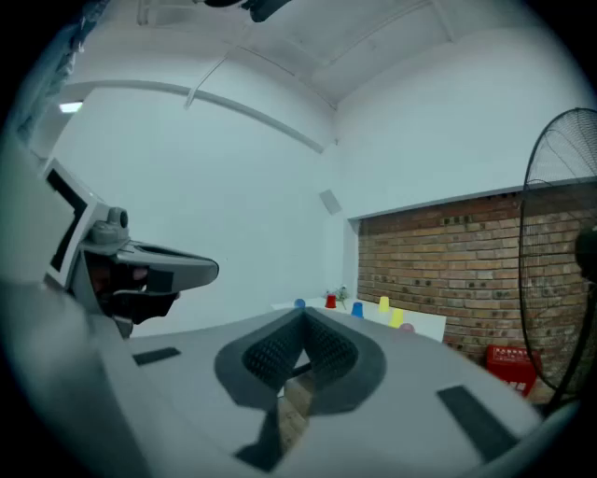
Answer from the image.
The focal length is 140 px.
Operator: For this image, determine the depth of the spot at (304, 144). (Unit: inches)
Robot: About 47.4 in from the camera.
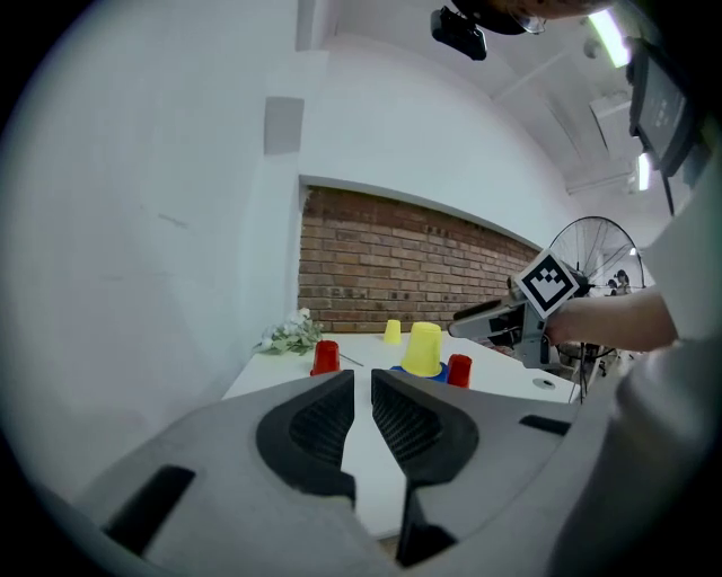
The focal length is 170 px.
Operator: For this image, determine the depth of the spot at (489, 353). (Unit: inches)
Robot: About 19.8 in from the camera.
